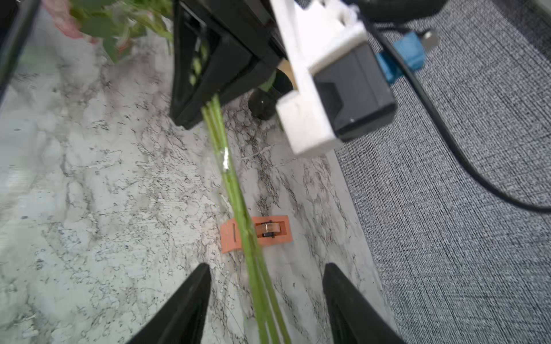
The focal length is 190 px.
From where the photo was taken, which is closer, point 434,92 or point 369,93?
point 369,93

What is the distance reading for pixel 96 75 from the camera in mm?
345

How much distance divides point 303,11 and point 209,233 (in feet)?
1.062

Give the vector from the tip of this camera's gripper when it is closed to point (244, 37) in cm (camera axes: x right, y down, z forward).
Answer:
(-1.4, -11.8, 1.2)

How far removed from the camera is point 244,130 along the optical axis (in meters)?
0.484

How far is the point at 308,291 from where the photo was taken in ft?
1.285

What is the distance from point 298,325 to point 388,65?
0.411 metres

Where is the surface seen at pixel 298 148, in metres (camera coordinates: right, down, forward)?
(0.014, -0.008, 0.089)

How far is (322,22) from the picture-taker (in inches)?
3.71

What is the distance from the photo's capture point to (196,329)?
0.199 feet

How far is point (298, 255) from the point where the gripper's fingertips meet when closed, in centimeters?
35.1

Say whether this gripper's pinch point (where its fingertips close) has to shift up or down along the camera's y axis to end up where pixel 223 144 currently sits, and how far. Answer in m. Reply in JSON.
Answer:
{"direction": "up", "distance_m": 0.065}

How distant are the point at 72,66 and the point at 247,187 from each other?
36.4 cm

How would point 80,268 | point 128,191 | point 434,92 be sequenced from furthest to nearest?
point 434,92
point 128,191
point 80,268

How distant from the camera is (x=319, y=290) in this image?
8.1cm

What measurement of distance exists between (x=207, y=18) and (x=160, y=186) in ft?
0.956

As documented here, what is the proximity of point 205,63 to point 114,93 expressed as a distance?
1.107 feet

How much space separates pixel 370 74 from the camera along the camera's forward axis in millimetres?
77

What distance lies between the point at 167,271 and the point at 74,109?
279mm

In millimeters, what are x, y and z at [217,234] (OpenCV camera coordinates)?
(-91, 112, 342)

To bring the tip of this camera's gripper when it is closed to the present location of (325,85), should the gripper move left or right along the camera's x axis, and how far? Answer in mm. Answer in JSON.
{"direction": "right", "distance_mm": 24}

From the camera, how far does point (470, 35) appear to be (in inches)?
17.24

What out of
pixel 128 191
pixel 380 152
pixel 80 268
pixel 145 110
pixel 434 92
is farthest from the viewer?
pixel 380 152

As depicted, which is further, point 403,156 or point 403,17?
point 403,156

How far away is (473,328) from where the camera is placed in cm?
38.9

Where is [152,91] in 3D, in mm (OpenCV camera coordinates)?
(-237, -146, 393)

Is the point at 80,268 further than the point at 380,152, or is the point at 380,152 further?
the point at 380,152
